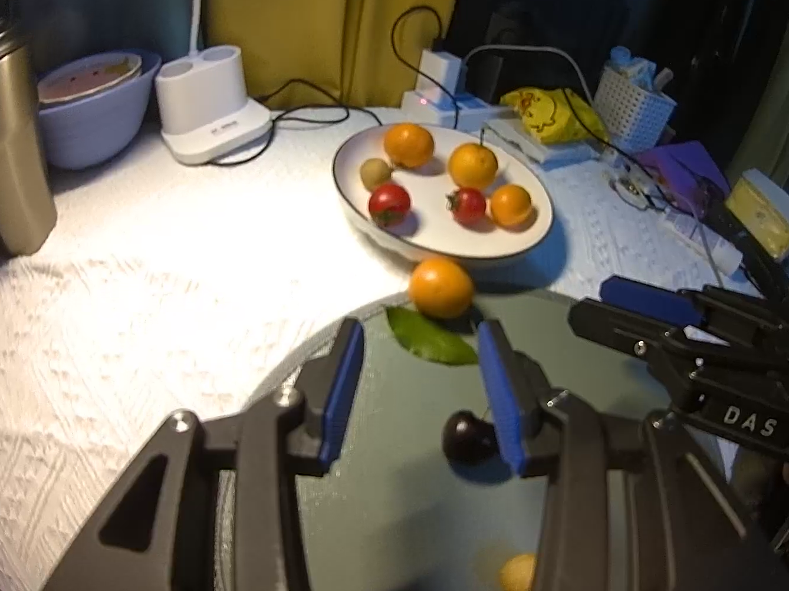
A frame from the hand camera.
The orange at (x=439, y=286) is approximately 4 cm in width.
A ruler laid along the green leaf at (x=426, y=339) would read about 5 cm.
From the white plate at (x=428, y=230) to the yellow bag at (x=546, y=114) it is 23 cm.
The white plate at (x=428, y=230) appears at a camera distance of 26 cm.
